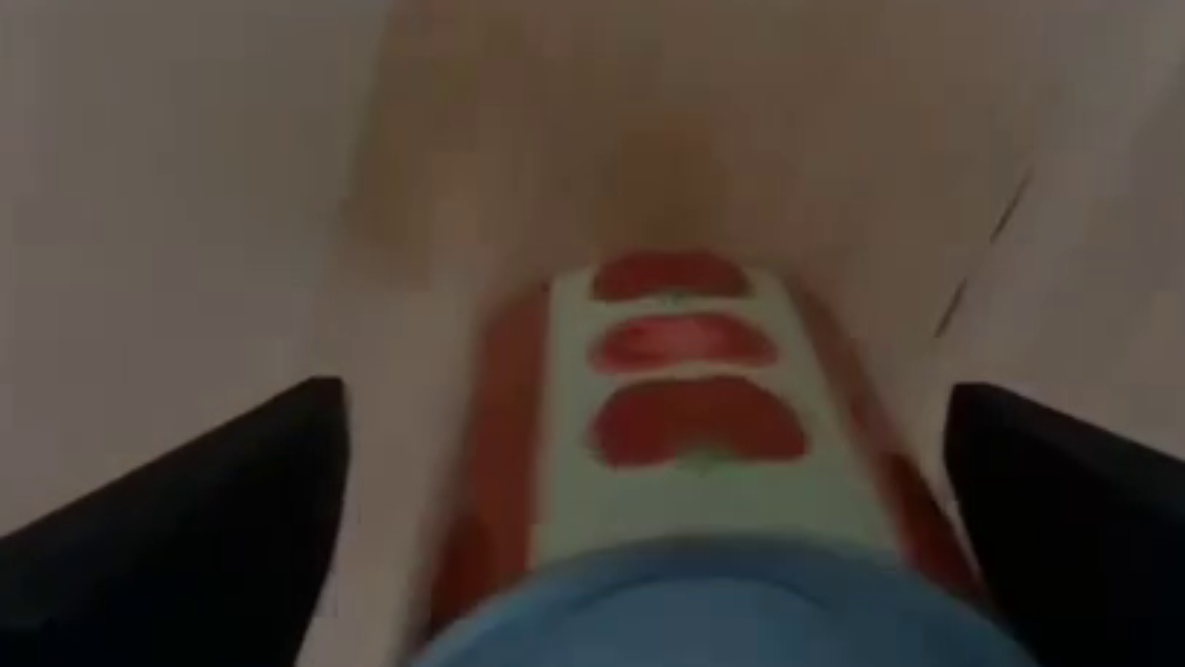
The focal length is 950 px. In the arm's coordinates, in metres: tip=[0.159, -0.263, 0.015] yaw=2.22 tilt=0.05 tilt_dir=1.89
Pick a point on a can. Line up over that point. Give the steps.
Can: pixel (703, 519)
Where the gripper would land: (664, 430)
Gap right in the picture ≈ -0.002 m
Gap up in the picture ≈ 0.011 m, after correcting for the viewing angle (in raw pixels, the point is below the landing spot)
Picture right, in the arm's axes = (cos(yaw), sin(yaw)) = (cos(2.22), sin(2.22)) = (-0.605, 0.797)
Picture up, in the arm's axes = (-sin(yaw), cos(yaw)) = (-0.797, -0.605)
Move = gap right × picture right + gap up × picture up = -0.002 × (-0.605, 0.797) + 0.011 × (-0.797, -0.605) = (-0.008, -0.008) m
New position = tip + move = (0.159, -0.263) + (-0.008, -0.008) = (0.151, -0.271) m
Distance to move = √((-0.008)² + (-0.008)²) = 0.011 m
Lined up to begin with (within 0.02 m)? 0.011 < 0.02, so yes
